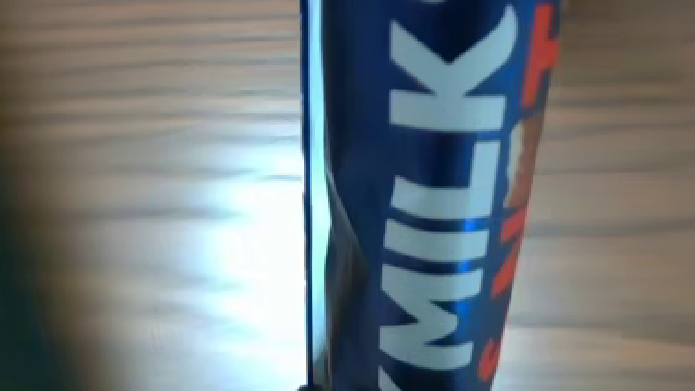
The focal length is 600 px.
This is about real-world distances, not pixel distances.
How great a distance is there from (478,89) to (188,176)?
0.136 metres

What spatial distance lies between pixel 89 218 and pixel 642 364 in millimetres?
169

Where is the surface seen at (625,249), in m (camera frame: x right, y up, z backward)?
(0.072, -0.014, -0.149)

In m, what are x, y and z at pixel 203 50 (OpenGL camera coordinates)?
(-0.036, 0.036, -0.153)

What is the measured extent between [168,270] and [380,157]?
0.153 metres

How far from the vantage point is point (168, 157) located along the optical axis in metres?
0.170

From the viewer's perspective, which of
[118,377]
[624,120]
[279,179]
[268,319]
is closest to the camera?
[624,120]

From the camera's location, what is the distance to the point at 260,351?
195mm

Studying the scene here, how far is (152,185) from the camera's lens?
6.91 inches

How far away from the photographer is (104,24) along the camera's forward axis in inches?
6.18

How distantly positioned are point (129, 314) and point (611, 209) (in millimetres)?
153

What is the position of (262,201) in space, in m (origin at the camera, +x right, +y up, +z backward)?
(-0.023, -0.002, -0.169)

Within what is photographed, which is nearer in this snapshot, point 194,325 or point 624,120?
point 624,120

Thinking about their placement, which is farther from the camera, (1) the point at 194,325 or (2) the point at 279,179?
(1) the point at 194,325

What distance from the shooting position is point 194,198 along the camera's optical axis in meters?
0.174

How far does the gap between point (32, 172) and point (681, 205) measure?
181mm

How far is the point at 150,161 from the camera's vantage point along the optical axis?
172mm

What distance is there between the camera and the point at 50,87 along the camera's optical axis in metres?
0.169

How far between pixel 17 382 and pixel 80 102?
10.3 cm

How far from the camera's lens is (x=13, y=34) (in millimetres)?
165

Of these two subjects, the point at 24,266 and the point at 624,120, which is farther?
the point at 24,266

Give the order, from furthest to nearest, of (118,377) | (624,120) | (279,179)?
(118,377) > (279,179) > (624,120)

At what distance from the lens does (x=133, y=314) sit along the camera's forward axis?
0.659 feet
